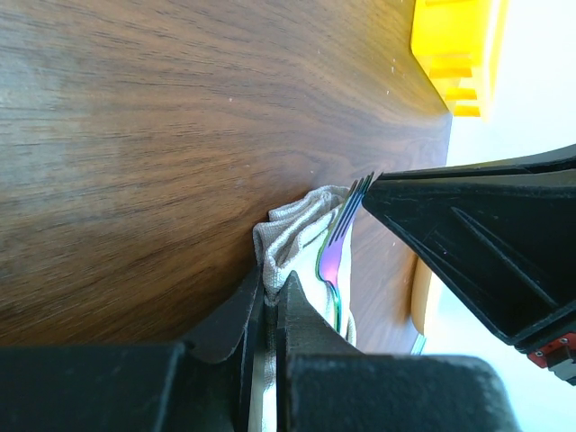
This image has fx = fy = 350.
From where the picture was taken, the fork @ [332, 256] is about 7 inches away.
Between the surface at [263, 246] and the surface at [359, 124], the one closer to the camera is the surface at [263, 246].
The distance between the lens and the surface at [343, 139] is 8 inches.
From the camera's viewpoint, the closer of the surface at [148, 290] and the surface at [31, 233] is the surface at [31, 233].
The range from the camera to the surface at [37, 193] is 3 inches.
